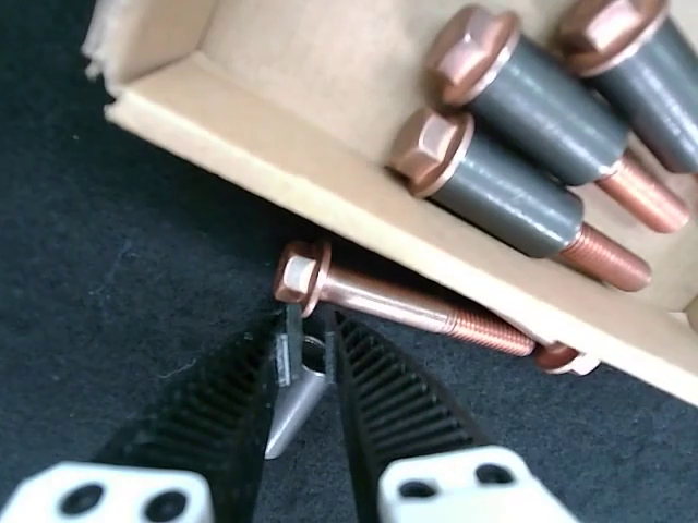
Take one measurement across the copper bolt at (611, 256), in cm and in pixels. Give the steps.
Actual size ≈ 1.1 cm
Edges: (598, 278), (619, 245)
Size in the image = √((619 - 598)² + (278 - 245)²) = 39 px
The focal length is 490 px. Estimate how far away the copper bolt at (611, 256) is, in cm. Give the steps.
Distance = focal length · actual size / size in the image = 490 · 1.1 / 39 = 13.8 cm
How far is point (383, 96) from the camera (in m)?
0.130
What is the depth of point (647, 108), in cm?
11.9
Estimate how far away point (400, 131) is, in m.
0.133
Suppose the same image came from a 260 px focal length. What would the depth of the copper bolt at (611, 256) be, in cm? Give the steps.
Distance = focal length · actual size / size in the image = 260 · 1.1 / 39 = 7.3 cm
